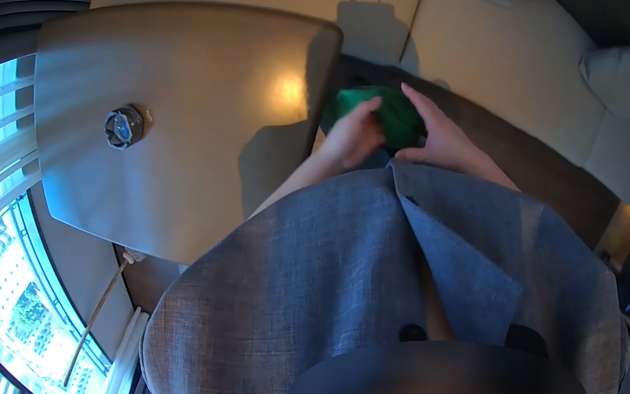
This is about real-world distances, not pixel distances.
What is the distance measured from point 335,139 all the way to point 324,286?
227 millimetres

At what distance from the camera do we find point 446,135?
1.097 feet

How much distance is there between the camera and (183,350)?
0.148 metres

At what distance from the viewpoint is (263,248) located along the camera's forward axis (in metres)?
0.213

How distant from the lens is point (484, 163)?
1.057 ft

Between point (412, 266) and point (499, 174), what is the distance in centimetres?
24.6

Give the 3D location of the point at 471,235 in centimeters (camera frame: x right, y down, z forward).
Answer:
(11.5, 2.9, 17.5)

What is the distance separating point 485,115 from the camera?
114.8 cm

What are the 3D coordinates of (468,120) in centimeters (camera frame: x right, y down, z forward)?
(76.0, -38.5, 115.8)

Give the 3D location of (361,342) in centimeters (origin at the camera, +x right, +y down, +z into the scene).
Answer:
(2.4, 7.9, 13.1)

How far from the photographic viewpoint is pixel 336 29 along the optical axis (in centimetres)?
38.5

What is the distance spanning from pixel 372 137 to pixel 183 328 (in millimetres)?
338

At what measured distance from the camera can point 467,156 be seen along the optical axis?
328mm

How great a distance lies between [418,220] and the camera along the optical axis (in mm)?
174

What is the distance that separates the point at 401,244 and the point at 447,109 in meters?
1.213

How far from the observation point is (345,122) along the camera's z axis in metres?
0.351
